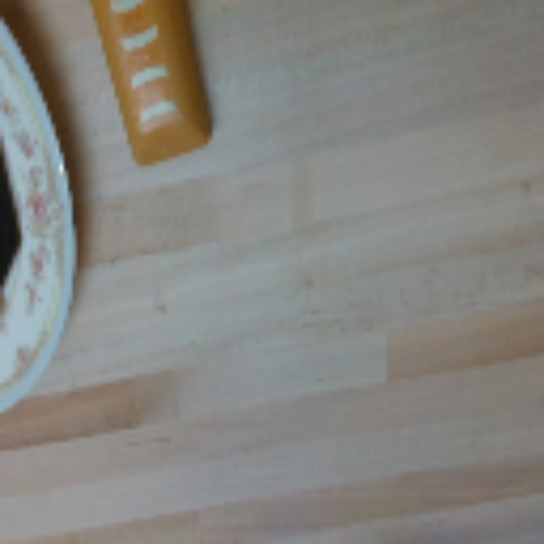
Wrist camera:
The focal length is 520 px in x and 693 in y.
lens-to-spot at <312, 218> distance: 36.7 cm.
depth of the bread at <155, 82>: 31.5 cm.
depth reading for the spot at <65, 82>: 34.0 cm.
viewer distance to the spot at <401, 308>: 38.9 cm.
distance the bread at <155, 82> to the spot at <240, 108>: 5.6 cm.
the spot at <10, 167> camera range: 35.3 cm.
